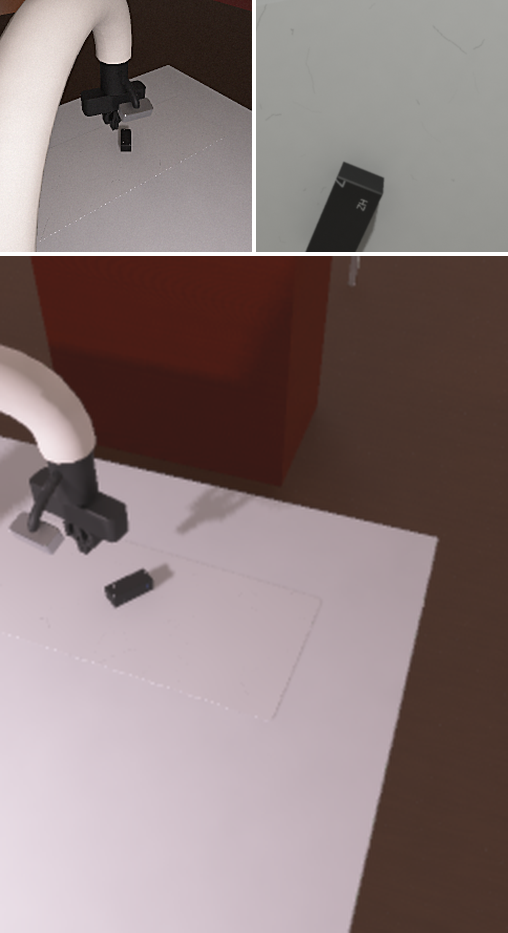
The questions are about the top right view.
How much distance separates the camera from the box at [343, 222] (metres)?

0.187

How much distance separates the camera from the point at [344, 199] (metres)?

0.183

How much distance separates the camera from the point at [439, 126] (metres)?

0.195

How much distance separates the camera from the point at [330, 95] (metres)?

0.192

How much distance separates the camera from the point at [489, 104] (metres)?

0.190

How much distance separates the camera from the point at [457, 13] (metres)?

0.178

